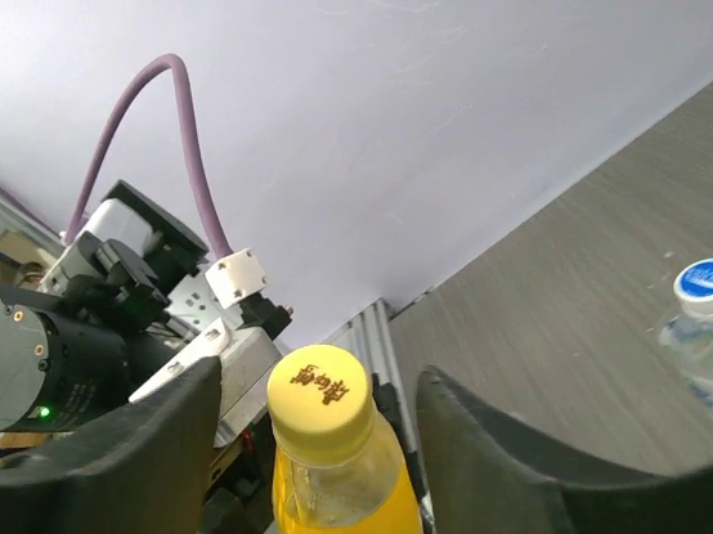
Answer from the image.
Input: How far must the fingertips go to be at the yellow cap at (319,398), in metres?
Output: 0.014 metres in a straight line.
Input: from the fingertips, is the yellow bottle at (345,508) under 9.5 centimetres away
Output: Yep
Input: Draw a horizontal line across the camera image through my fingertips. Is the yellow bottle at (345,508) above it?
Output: Nope.
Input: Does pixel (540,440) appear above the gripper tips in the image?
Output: Nope.
